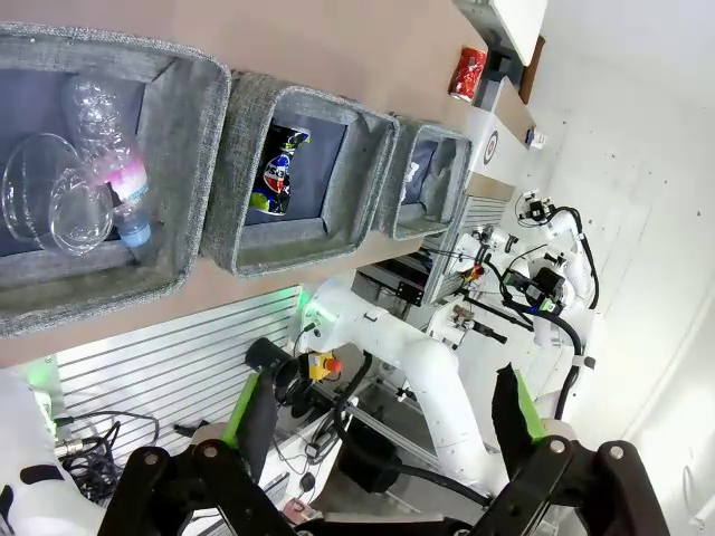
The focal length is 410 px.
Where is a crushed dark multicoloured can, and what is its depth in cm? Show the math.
Position in the image: (272, 183)
Opposite edges: (264, 211), (291, 127)
Size in pixels = √((291 − 264)² + (211 − 127)²) = 88 px
True size ≈ 10.7 cm
Depth = focal length × true size / size in pixels = 410 × 10.7 / 88 = 49.9 cm
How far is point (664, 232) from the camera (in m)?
2.690
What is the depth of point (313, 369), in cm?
109.6
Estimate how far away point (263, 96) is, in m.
0.363
